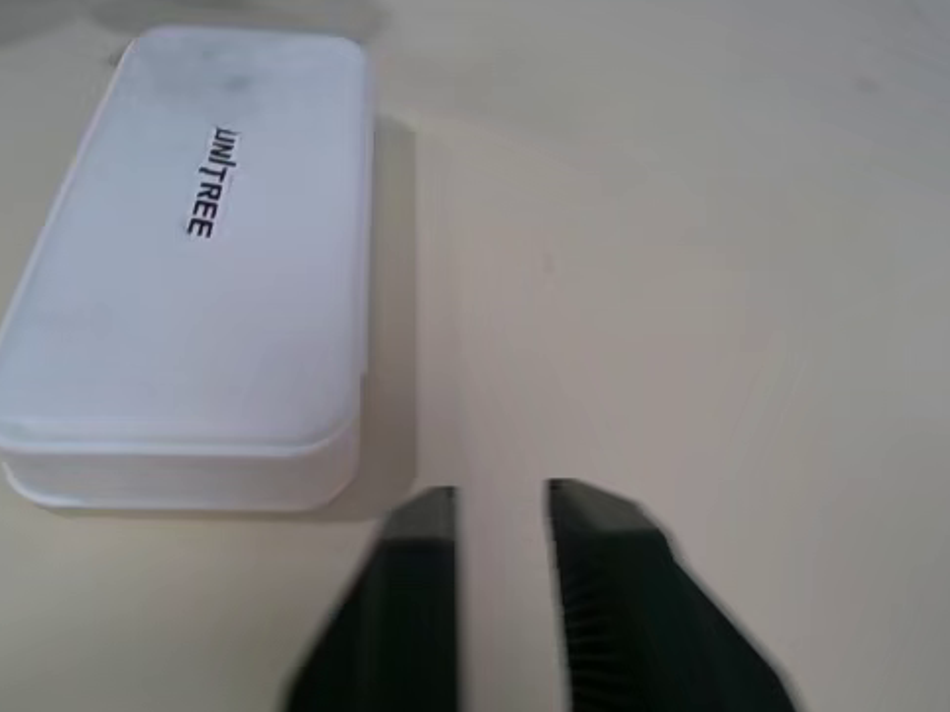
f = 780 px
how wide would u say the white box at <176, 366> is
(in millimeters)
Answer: My estimate is 70 millimeters.
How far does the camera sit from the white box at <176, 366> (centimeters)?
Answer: Approximately 14.8 centimeters.
